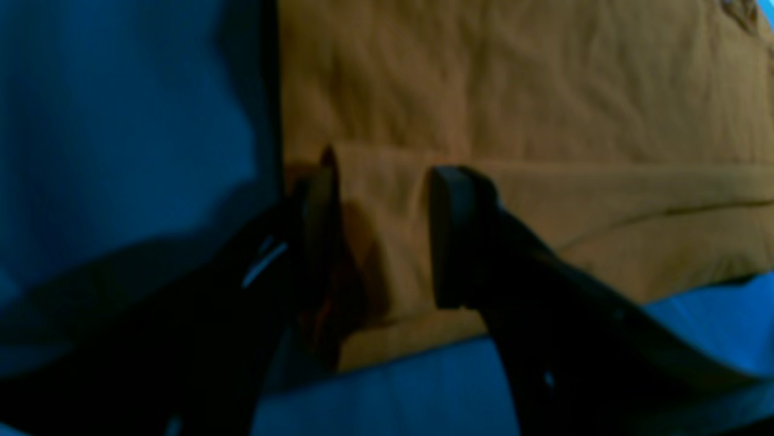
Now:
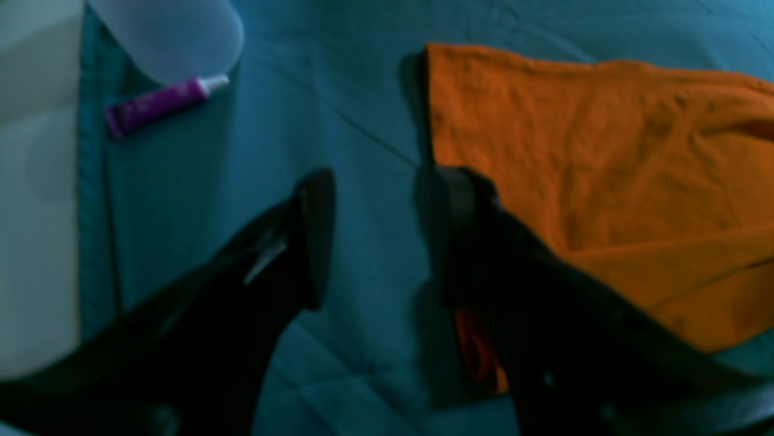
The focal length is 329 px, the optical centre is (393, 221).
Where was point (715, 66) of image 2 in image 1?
out of view
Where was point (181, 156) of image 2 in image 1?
out of view
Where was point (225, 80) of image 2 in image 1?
out of view
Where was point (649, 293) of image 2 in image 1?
[561, 228]
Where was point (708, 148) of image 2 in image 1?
[637, 68]
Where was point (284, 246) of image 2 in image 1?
on the gripper
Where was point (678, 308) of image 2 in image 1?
[589, 251]
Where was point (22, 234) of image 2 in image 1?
out of view
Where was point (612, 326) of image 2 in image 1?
on the gripper
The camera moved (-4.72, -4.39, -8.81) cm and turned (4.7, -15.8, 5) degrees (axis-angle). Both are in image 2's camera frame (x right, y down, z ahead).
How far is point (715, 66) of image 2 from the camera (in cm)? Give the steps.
In image 1: out of view, so can't triangulate
Depth ≈ 28.2 cm
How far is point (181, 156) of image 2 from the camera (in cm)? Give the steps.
In image 1: out of view, so can't triangulate
Depth ≈ 23.5 cm
